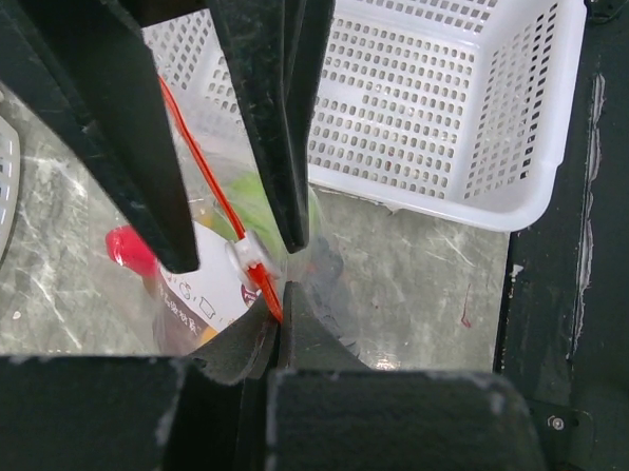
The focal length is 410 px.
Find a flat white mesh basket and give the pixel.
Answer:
(442, 113)

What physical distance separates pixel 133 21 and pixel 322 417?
0.128m

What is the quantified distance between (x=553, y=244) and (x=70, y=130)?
423 millimetres

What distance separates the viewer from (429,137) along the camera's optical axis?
0.414 meters

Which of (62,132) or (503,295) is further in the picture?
(503,295)

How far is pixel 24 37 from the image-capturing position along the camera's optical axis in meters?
0.074

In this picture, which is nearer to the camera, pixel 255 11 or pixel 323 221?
pixel 255 11

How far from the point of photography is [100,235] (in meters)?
0.381

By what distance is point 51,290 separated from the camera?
14.46 inches

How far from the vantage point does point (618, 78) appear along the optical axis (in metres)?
0.440

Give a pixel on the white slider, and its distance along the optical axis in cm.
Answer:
[243, 257], 11.6 cm

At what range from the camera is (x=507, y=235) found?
0.402 meters

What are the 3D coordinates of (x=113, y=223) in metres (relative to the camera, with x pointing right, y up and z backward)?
(-0.190, 0.011, -0.384)

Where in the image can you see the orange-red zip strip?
(205, 174)

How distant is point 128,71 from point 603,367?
1.449 ft

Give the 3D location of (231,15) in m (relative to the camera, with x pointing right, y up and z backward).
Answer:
(-0.015, 0.040, -0.074)

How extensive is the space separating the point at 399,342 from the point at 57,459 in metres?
0.369

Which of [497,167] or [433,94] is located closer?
[497,167]

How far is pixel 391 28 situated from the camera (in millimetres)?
437

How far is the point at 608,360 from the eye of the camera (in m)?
0.377
